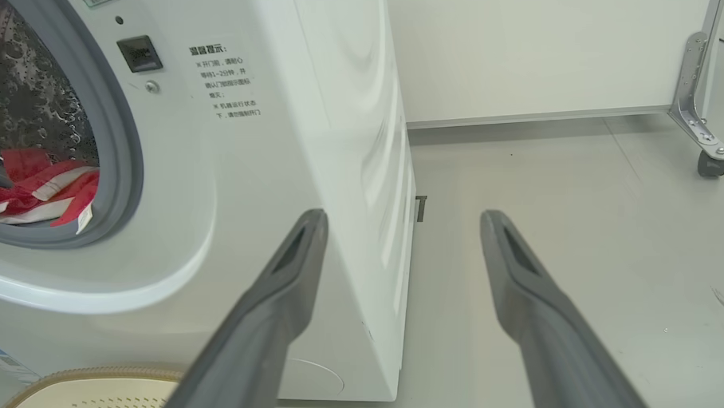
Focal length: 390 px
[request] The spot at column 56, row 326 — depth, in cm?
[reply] 48.1 centimetres.
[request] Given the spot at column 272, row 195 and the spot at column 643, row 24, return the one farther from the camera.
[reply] The spot at column 643, row 24.
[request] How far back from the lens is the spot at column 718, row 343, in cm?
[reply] 49.7 centimetres.
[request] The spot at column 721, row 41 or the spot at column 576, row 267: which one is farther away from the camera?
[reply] The spot at column 721, row 41.
